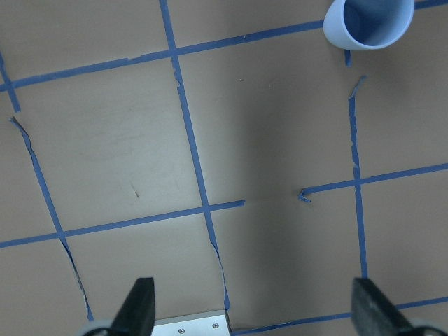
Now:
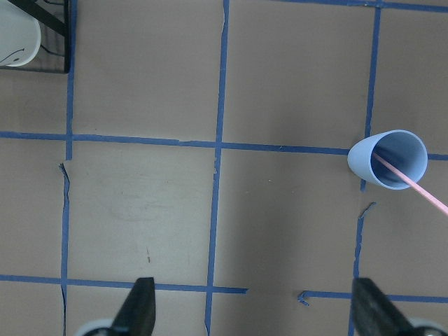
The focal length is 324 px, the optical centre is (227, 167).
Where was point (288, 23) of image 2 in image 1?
out of view
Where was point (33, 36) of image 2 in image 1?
out of view
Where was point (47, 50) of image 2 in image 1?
out of view
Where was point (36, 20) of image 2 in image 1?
out of view
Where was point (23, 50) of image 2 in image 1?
out of view
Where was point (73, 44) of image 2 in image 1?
out of view
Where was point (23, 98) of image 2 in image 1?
out of view
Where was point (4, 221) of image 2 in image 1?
out of view
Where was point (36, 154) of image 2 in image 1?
out of view
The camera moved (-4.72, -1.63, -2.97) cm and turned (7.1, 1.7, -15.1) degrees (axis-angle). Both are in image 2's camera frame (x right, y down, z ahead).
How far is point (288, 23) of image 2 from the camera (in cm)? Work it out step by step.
Match in image 1: out of view, so can't triangulate
Depth by eye ~ 51.7 cm
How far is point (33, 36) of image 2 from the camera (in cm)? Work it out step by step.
Match in image 1: out of view, so can't triangulate
Depth by eye ~ 44.1 cm
